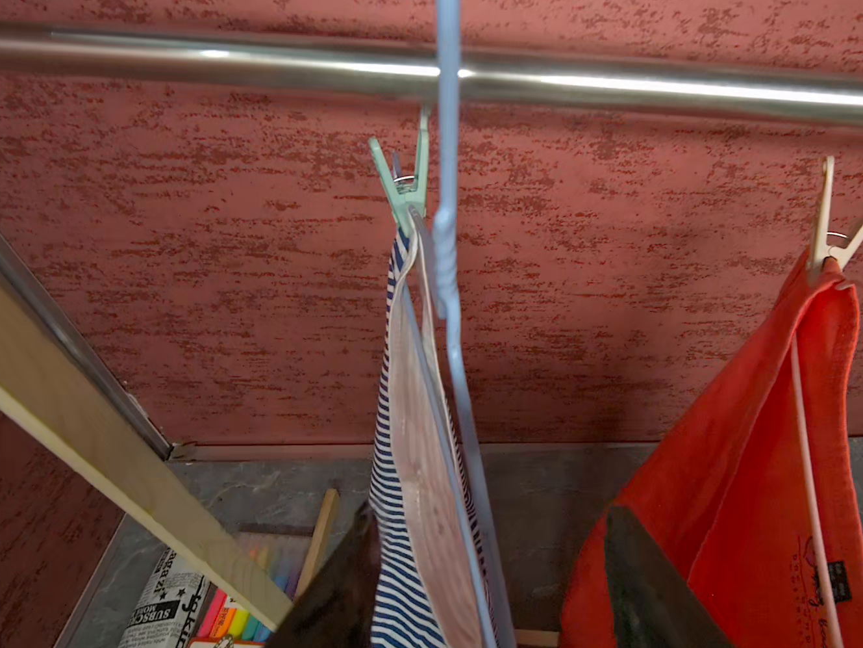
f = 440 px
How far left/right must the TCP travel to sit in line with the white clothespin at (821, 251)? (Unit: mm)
204 to the right
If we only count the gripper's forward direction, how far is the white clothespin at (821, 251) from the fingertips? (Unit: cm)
18.8
